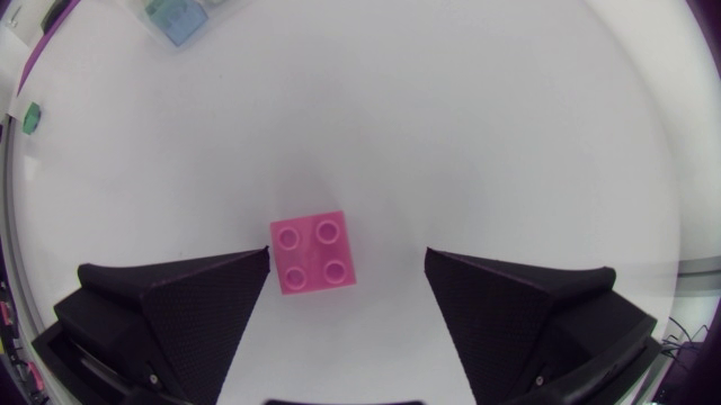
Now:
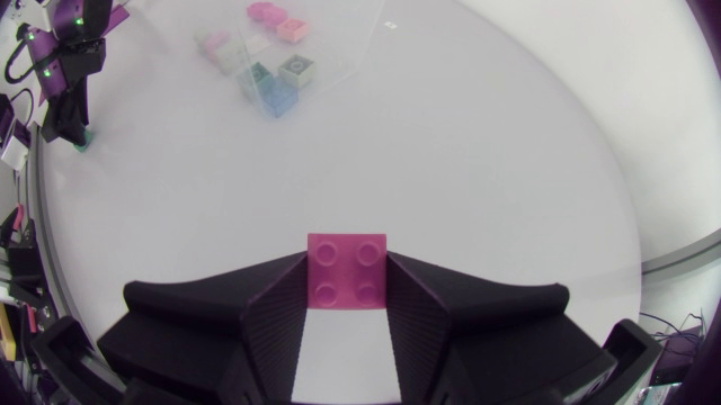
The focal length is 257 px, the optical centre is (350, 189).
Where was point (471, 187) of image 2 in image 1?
[488, 137]
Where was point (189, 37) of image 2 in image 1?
out of view
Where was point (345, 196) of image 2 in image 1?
[247, 153]
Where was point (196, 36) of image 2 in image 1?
out of view
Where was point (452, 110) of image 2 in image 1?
[455, 17]
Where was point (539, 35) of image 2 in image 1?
out of view
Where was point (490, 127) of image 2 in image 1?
[518, 48]
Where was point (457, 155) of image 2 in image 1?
[465, 82]
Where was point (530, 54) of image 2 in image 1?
out of view
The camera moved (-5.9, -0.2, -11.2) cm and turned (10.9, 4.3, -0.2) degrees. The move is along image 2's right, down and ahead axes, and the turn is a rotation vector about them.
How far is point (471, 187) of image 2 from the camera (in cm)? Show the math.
Match in image 1: (488, 137)
Lens distortion: too large to triangulate
Depth: about 25.6 cm
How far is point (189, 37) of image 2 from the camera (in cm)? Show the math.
Match in image 1: out of view, so can't triangulate
Depth: about 30.3 cm
